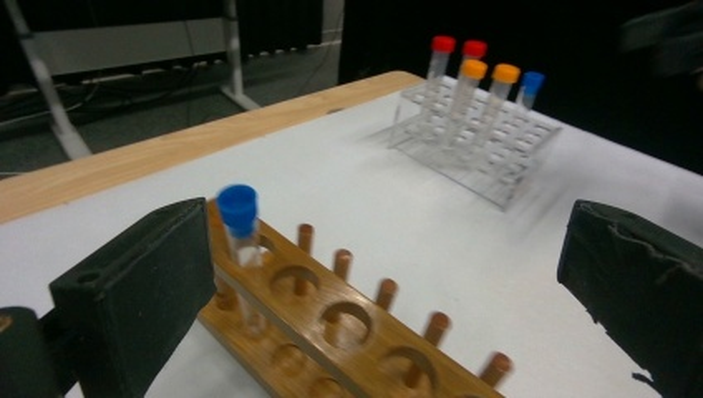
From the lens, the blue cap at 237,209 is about 14.4 centimeters away.
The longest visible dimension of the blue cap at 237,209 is 2.2 centimeters.
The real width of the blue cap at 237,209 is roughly 1.4 centimeters.
